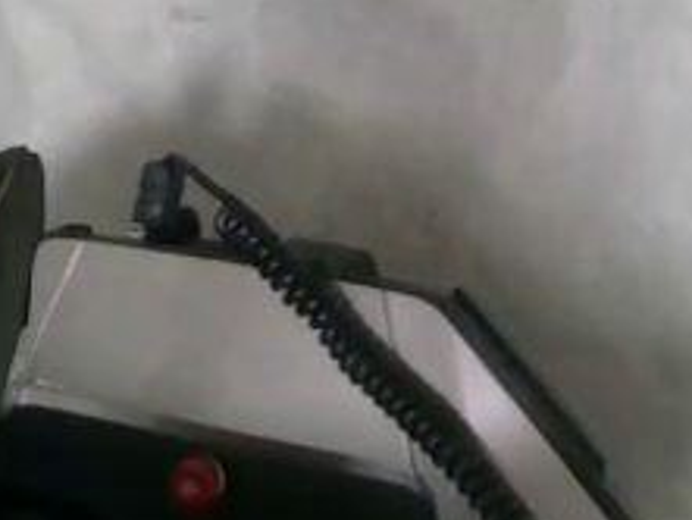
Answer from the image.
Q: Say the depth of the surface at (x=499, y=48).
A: 28.2 inches
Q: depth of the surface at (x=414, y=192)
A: 28.9 inches
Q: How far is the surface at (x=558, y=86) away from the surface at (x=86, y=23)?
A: 14.8 inches
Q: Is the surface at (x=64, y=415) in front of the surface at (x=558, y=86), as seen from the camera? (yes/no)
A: yes
